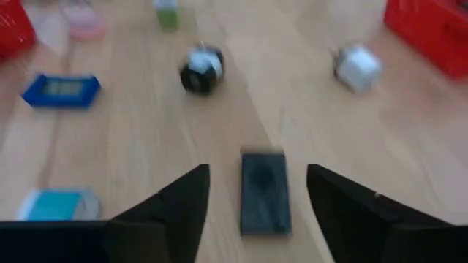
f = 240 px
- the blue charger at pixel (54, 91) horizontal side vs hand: left
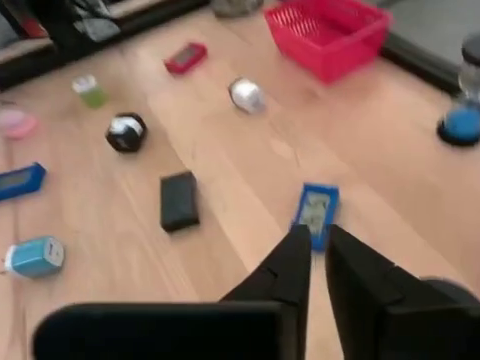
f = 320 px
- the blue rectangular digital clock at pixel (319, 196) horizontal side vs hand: right
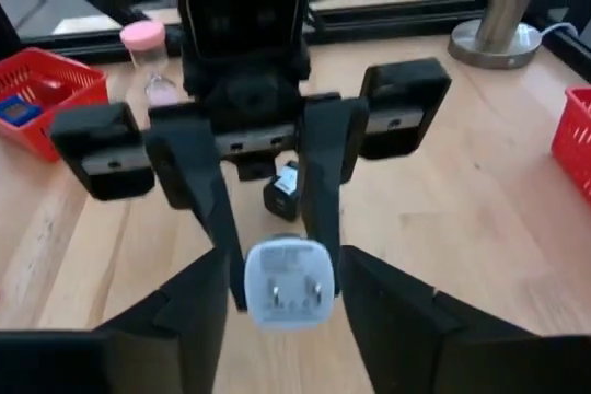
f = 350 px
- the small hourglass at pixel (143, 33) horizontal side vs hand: left
